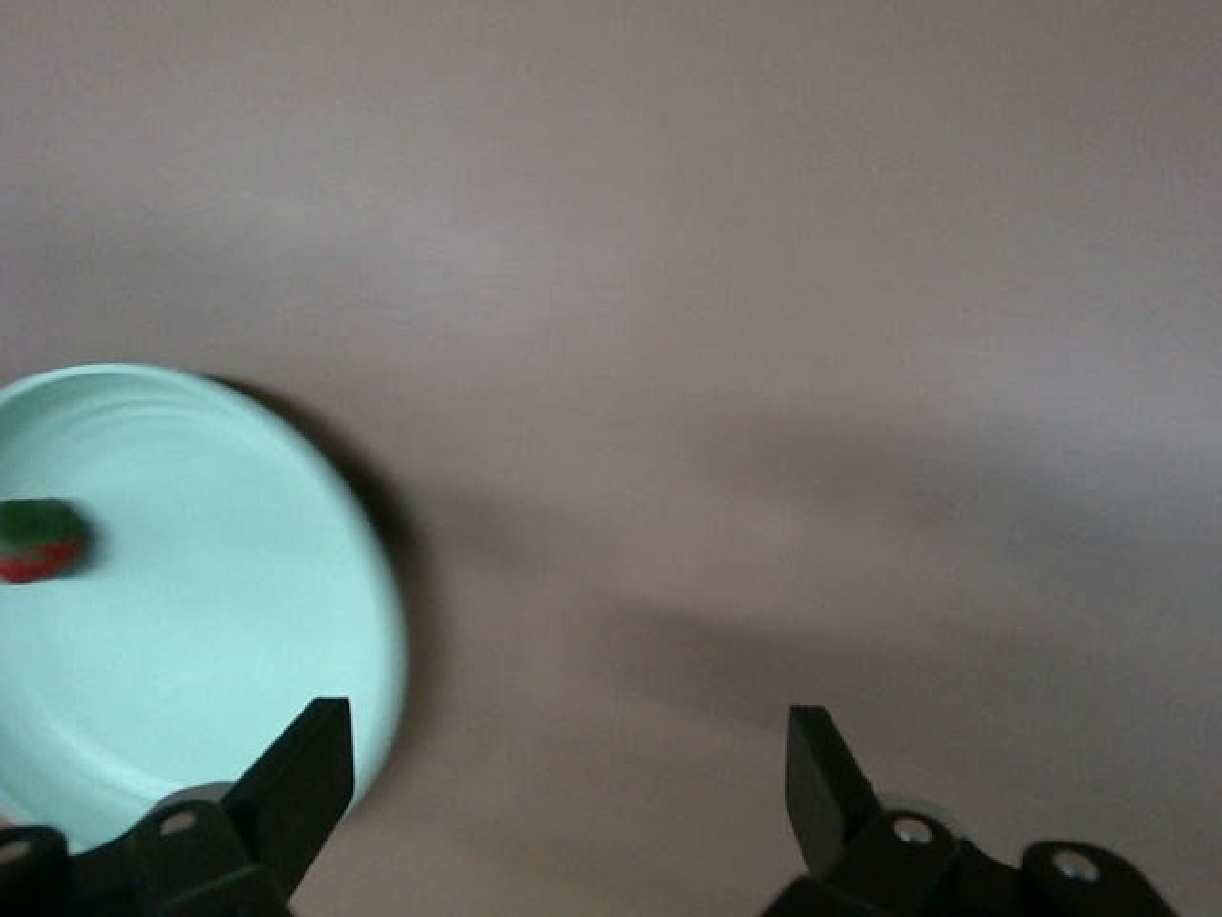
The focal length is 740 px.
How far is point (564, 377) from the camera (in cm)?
26.6
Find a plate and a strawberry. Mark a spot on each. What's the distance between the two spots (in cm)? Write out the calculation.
Plate: at (231, 600), depth: about 28.9 cm
Strawberry: at (44, 533), depth: about 27.4 cm
Difference in the image plane: about 6.8 cm
Depth difference = 28.9 - 27.4 = 1.5 cm
Straight-line distance = sqrt(difference in the image plane^2 + depth difference^2) = sqrt(6.8^2 + 1.5^2) = 7.0 cm
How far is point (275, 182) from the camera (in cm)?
26.6
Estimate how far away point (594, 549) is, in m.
0.275
